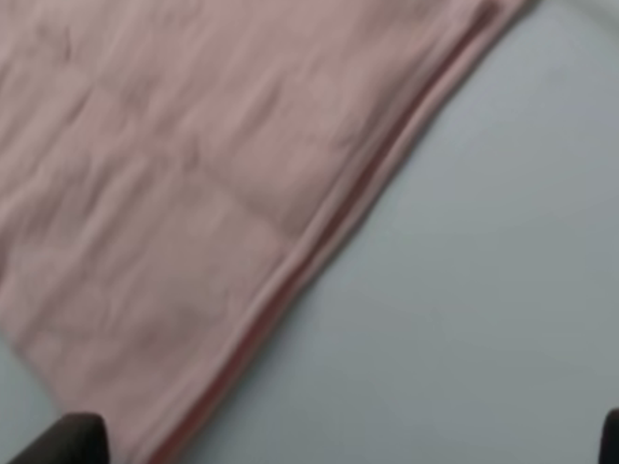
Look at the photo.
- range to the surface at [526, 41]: 26.8 centimeters.
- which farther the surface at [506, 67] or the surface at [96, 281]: The surface at [96, 281].
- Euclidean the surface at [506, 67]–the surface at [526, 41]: 1.0 centimeters.
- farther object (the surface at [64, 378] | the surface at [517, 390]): The surface at [64, 378].
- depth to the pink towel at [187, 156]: 31.9 centimeters.
